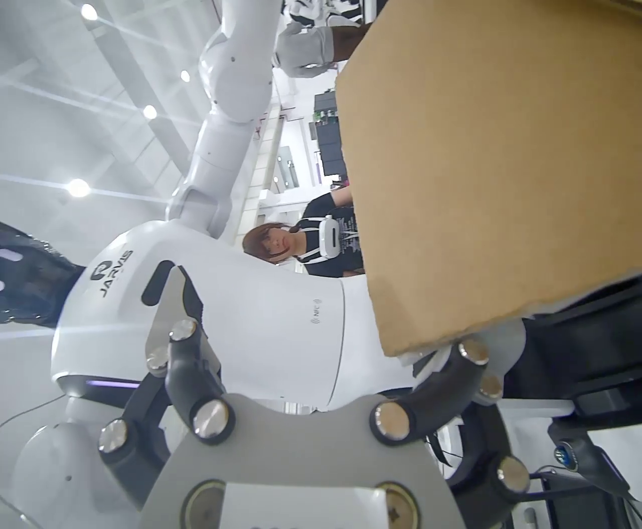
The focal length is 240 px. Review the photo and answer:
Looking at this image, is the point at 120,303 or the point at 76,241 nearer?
the point at 120,303

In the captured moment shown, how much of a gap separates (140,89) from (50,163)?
82.17 inches

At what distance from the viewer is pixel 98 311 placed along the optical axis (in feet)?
0.932

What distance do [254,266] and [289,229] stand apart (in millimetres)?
659

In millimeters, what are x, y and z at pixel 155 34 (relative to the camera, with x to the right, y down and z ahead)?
(-2831, -4053, 3999)

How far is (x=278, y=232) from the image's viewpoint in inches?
39.81

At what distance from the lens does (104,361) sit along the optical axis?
10.83 inches

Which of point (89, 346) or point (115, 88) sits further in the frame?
point (115, 88)

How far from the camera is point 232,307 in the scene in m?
0.339

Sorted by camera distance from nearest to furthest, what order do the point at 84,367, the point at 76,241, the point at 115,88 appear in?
1. the point at 84,367
2. the point at 76,241
3. the point at 115,88

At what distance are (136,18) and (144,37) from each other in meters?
0.298

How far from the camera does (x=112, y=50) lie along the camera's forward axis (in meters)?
3.428

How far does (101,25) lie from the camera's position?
3219 millimetres

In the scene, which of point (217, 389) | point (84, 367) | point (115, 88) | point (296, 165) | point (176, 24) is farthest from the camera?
point (296, 165)

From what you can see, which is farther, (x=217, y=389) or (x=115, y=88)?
(x=115, y=88)

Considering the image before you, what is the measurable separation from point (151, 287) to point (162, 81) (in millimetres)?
5732

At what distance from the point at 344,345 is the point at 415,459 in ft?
0.955

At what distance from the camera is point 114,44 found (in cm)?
344.3

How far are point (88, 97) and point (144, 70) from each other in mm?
1191

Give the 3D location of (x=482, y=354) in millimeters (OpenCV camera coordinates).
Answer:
(50, 29, 68)

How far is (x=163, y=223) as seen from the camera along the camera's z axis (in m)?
0.404

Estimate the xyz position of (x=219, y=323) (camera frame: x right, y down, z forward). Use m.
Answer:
(-0.127, 0.092, 0.327)

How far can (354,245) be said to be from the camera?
1000mm
